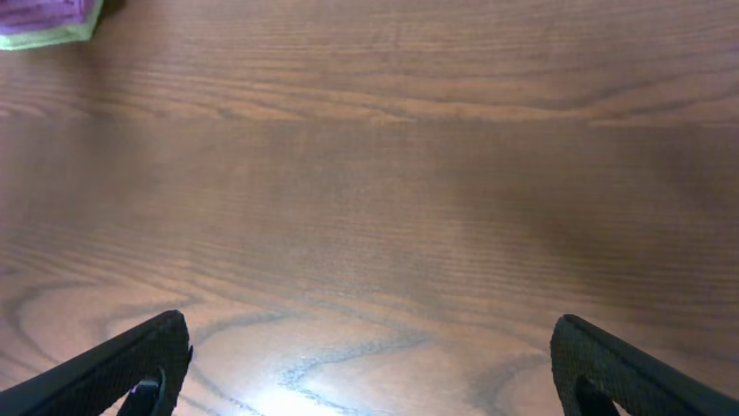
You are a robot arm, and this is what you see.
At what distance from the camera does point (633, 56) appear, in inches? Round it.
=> The estimated depth of point (633, 56) from the camera is 12 inches.
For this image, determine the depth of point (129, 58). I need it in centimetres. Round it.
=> The z-distance from the camera to point (129, 58) is 45 centimetres.
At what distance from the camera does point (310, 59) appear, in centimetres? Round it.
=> The depth of point (310, 59) is 38 centimetres.
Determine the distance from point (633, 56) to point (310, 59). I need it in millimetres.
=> The vector from point (633, 56) to point (310, 59) has a length of 291 millimetres.
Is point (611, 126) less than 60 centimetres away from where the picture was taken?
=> Yep
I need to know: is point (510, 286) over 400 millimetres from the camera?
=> Nope
